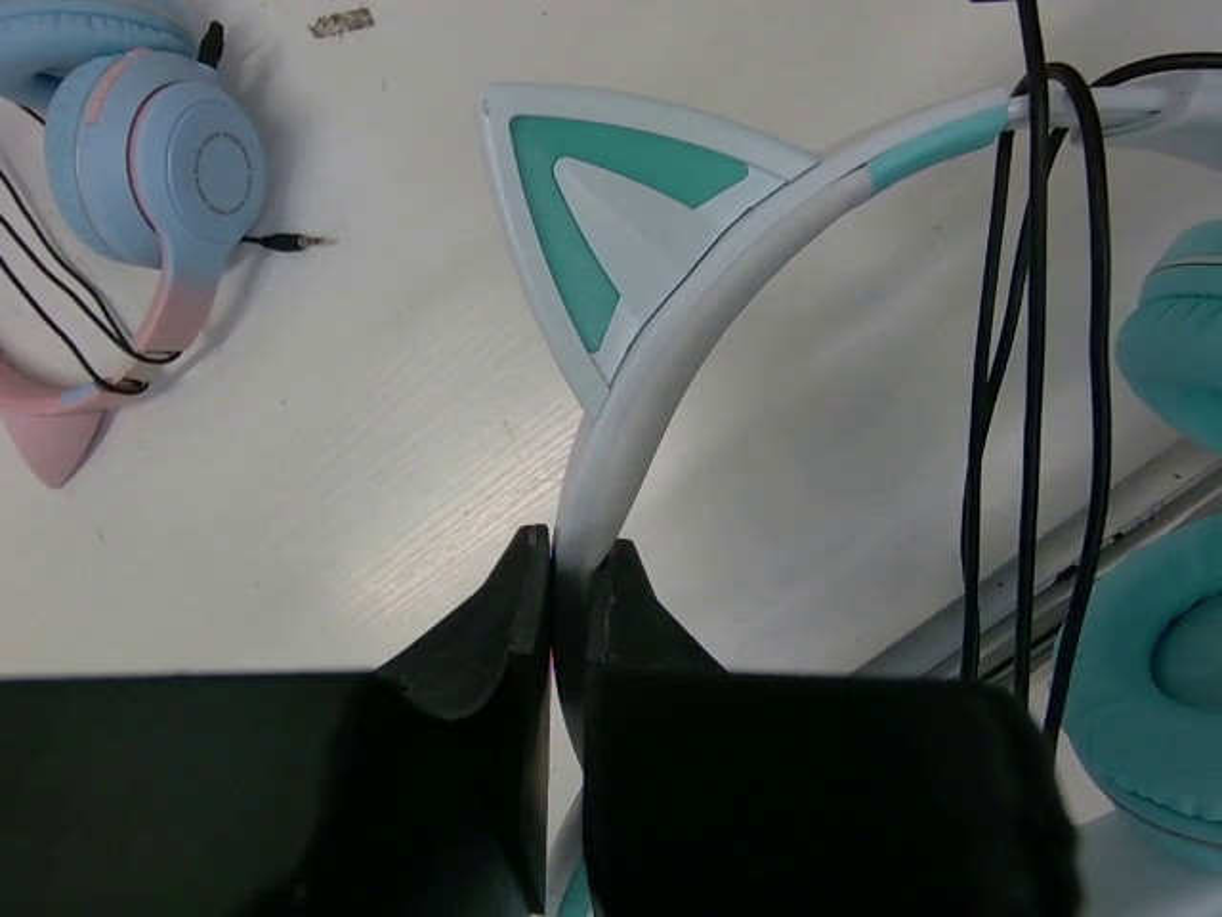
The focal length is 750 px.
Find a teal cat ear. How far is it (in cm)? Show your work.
Position in the image: (617, 190)
Edges: (487, 96), (688, 272)
Apparent size = √((688 - 487)² + (272 - 96)²) = 267 px
Actual size ≈ 4.0 cm
Depth = focal length · actual size / apparent size = 750 · 4.0 / 267 = 11.2 cm
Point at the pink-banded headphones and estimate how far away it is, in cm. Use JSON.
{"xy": [155, 157], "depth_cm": 28.9}
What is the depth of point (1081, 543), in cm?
32.8
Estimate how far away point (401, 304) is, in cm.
35.3
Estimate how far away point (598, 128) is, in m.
0.112
